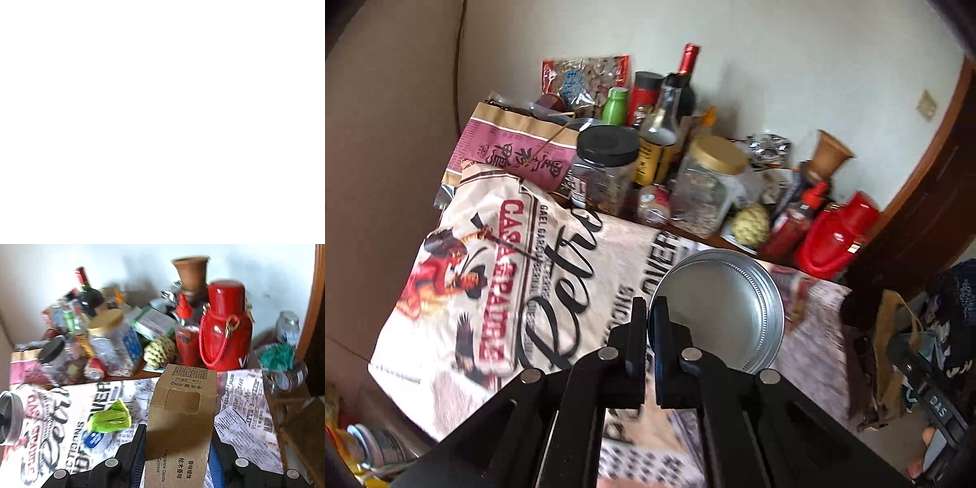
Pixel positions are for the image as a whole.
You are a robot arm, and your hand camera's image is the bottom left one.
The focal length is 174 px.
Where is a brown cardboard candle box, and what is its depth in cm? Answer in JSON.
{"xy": [179, 435], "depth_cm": 9.8}
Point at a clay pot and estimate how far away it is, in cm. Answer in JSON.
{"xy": [192, 272], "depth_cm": 31.3}
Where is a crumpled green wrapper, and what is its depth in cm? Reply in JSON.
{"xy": [110, 418], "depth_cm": 32.7}
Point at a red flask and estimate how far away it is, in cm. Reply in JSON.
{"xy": [224, 327], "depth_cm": 28.8}
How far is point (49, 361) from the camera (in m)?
0.344
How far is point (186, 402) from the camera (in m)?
0.100
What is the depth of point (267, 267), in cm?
44.3
